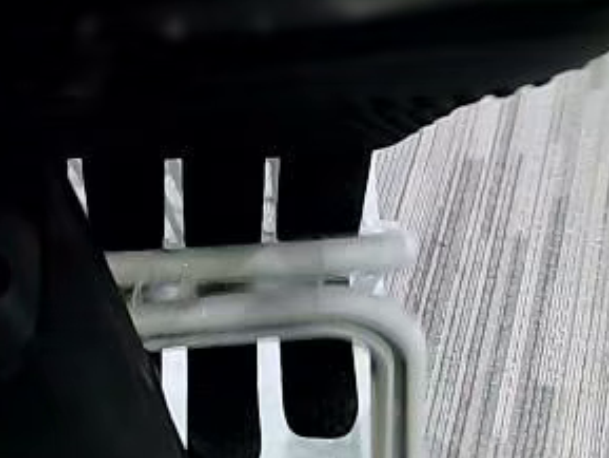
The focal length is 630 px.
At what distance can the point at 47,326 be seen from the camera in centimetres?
5.8

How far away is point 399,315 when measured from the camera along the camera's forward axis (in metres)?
0.108

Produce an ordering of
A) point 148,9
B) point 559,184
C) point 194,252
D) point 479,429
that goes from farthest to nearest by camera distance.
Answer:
1. point 559,184
2. point 479,429
3. point 194,252
4. point 148,9

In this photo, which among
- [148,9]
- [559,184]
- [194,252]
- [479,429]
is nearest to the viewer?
[148,9]

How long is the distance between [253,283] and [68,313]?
0.131 ft

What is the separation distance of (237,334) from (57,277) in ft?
0.138

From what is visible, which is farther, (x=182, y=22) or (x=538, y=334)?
(x=538, y=334)

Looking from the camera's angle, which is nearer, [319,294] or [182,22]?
[182,22]

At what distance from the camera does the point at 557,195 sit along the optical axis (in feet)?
2.760

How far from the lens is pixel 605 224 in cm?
81.5

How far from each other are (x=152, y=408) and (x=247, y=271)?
0.097ft

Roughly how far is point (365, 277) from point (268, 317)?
0.018 m

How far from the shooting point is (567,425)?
65.6cm

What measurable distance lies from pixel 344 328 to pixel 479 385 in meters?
0.620

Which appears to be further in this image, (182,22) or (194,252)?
(194,252)

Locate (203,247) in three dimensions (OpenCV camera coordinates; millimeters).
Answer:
(-15, 3, 97)

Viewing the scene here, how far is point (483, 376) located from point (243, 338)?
63.4cm

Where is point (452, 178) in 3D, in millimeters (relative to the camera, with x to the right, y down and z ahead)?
(175, -56, 857)

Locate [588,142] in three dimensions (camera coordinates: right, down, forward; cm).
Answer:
(33.7, -9.6, 89.4)

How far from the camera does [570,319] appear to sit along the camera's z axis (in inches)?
28.84

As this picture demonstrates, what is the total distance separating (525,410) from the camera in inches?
26.15

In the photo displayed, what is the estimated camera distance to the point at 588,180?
85.5cm

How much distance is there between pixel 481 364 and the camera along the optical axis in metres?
0.696
